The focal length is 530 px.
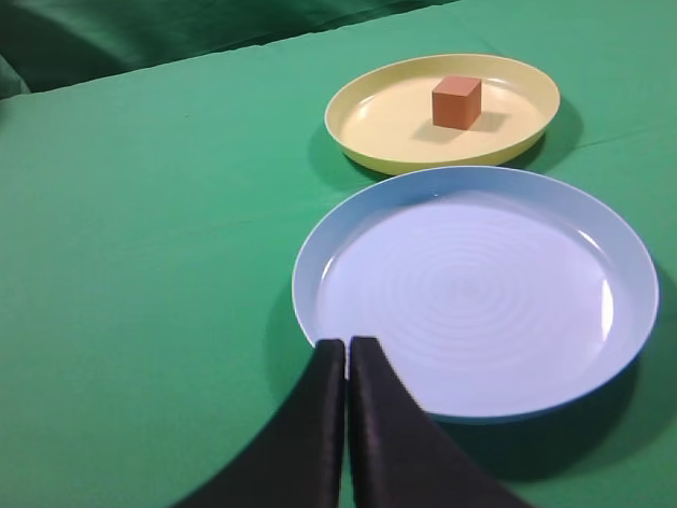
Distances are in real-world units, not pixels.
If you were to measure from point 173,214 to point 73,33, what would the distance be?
471 mm

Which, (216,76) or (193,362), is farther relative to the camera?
(216,76)

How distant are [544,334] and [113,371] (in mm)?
245

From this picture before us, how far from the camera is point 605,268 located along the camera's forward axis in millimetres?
306

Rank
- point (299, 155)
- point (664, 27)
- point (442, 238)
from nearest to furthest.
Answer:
point (442, 238) < point (299, 155) < point (664, 27)

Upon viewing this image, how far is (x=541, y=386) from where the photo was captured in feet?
0.86

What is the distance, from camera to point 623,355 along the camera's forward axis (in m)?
0.25

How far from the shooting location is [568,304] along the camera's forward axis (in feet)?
0.97

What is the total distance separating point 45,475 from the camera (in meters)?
0.27

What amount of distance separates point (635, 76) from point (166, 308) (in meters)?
0.45

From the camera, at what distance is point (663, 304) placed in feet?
0.96

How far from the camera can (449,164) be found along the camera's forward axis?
39.2cm

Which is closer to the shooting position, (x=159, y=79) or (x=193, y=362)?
(x=193, y=362)

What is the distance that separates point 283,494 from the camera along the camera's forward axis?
6.4 centimetres

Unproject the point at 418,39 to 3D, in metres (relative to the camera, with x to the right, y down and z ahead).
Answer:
(0.095, -0.256, 0.625)

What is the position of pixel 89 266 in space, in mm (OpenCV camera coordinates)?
(-183, 9, 394)

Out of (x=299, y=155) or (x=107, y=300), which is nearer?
(x=107, y=300)

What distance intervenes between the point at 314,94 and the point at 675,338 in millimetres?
408

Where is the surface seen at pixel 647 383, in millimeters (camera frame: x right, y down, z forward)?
(150, 63, 262)

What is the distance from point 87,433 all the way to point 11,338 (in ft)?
0.36

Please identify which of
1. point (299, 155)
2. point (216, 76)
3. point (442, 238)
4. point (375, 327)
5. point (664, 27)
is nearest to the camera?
point (375, 327)

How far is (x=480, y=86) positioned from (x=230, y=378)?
0.32 metres

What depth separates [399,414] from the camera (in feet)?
0.28
